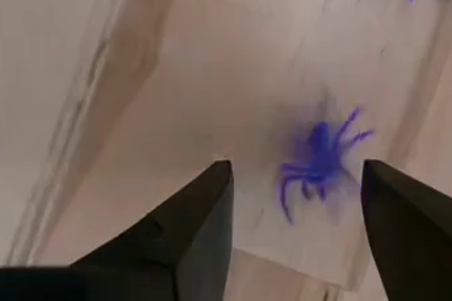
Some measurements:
### Is the small purple plastic spider at (x=317, y=170) beyond where the jaws end up after a 2cm advance along their pointing direction? True or false?
false

